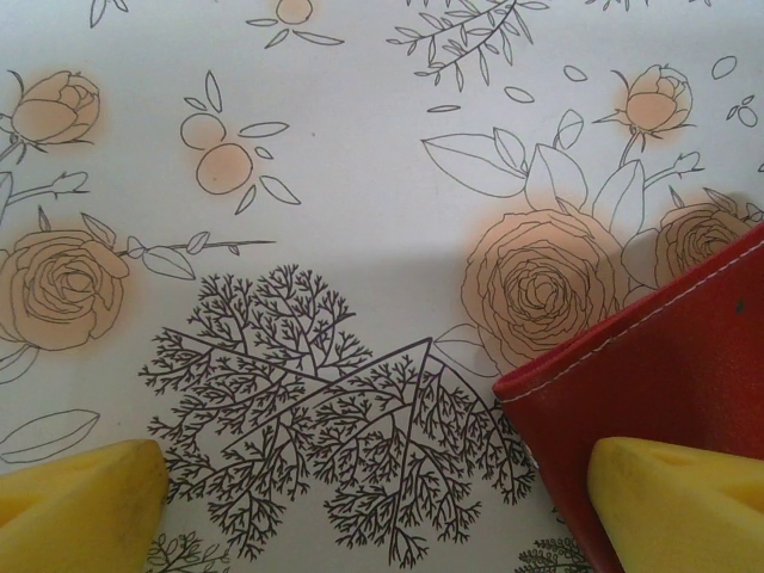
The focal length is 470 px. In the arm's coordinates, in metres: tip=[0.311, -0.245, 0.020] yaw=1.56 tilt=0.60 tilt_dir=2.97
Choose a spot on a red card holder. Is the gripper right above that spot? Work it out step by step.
Red card holder: at (670, 370)
Where the gripper would land: (391, 451)
Gap right in the image ~ 0.055 m
Gap up in the image ~ 0.016 m
Image right, in the arm's axes = (cos(yaw), sin(yaw)) = (cos(1.56), sin(1.56)) = (0.011, 1.000)
Image up, in the arm's axes = (-sin(yaw), cos(yaw)) = (-1.000, 0.011)
Move = gap right * image right + gap up * image up = 0.055 * (0.011, 1.000) + 0.016 * (-1.000, 0.011) = (-0.015, 0.055) m
New position = tip + move = (0.311, -0.245) + (-0.015, 0.055) = (0.296, -0.190) m
Length of the move = sqrt((-0.015)**2 + 0.055**2) = 0.057 m
Lined up (within 0.02 m)? 0.057 >= 0.02, so no
